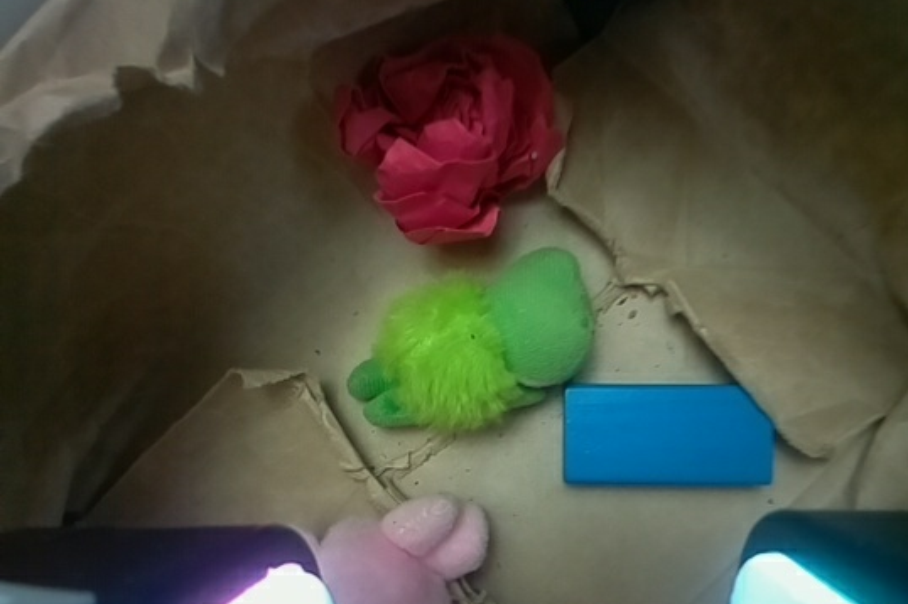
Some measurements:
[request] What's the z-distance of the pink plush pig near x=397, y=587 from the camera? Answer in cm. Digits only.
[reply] 13.0
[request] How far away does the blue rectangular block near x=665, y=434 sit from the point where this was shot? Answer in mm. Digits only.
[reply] 150
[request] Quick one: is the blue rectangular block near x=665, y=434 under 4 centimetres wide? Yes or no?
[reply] yes
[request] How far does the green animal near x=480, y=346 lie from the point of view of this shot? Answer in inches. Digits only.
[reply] 5.4
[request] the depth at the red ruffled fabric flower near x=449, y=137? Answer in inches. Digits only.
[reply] 5.0
